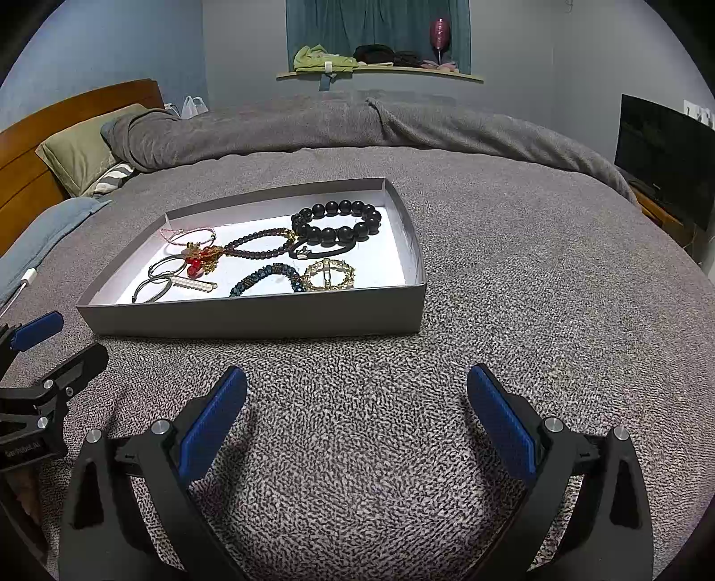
the point at 363,317 z-depth:
6 inches
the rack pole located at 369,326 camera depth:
rack pole not found
the point at 160,380 compared to the point at 456,472, nearer:
the point at 456,472
shallow grey tray in frame:
YES
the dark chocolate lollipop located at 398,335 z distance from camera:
dark chocolate lollipop not visible
